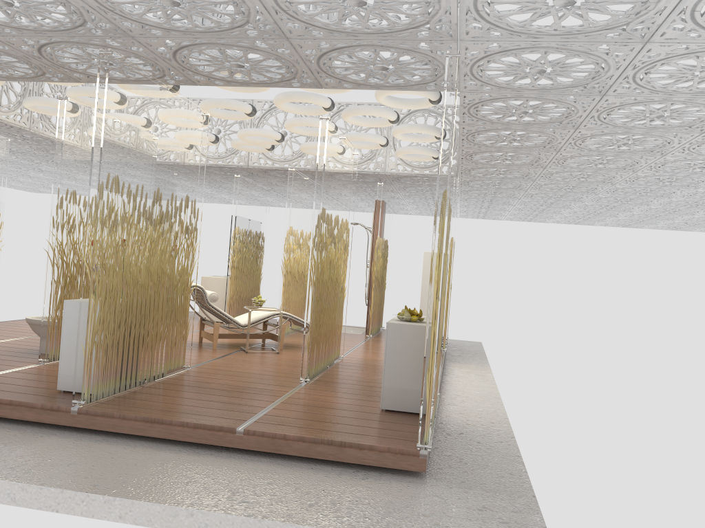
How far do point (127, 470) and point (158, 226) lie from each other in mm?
2289

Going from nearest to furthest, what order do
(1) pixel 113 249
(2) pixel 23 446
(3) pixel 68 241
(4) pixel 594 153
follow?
(2) pixel 23 446 → (1) pixel 113 249 → (3) pixel 68 241 → (4) pixel 594 153

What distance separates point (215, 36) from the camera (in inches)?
178

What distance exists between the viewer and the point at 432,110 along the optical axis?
34.0 feet

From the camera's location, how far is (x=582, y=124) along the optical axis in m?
6.26

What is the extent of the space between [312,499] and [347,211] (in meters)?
4.26

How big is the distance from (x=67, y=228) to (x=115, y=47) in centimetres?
200

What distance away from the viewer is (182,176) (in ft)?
18.7

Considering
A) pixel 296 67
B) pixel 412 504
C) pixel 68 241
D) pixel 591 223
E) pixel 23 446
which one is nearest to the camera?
pixel 412 504

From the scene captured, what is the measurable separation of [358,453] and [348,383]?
6.92 ft

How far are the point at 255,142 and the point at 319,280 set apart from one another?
4.35 m

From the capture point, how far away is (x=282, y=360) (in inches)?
283

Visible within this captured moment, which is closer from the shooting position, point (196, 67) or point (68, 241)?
point (196, 67)

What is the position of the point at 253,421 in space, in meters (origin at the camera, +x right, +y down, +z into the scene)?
(-0.72, 1.14, 4.41)

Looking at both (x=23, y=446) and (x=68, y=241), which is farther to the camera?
(x=68, y=241)

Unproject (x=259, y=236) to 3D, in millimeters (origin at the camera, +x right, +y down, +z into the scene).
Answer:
(-1800, -542, 11868)

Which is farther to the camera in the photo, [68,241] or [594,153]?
[594,153]

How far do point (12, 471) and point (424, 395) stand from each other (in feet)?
8.26

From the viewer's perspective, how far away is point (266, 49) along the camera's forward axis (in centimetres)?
474

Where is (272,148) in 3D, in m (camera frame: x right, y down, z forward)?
(-1.32, -1.91, 10.10)

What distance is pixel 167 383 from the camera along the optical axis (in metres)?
5.45

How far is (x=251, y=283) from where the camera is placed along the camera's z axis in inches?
456

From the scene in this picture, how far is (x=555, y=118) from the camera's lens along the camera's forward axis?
610cm
